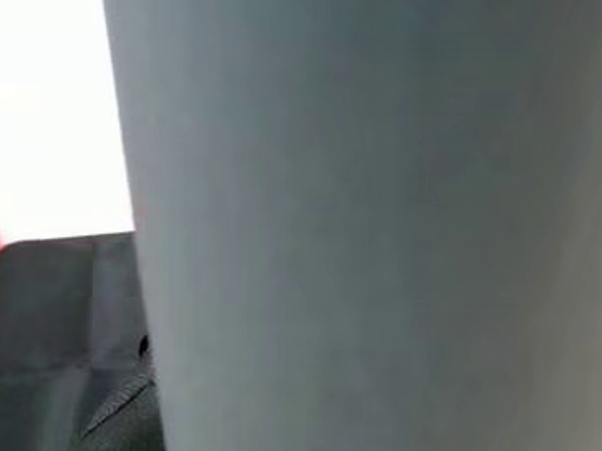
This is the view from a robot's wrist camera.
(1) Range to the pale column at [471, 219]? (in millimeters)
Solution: around 45 mm
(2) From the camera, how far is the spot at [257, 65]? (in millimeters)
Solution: around 44 mm
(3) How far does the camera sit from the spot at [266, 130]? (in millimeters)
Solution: around 46 mm
